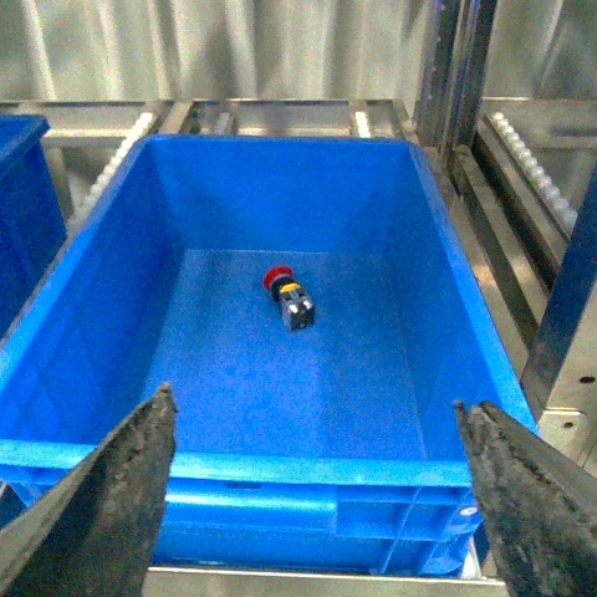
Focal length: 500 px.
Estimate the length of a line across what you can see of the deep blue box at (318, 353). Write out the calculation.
Real size ≈ 32.8 cm
Edges: (10, 339), (507, 362)
Size in pixels = sqrt((507 - 10)^2 + (362 - 339)^2) = 498 px
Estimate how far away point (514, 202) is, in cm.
79.8
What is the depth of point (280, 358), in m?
0.551
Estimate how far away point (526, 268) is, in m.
0.671
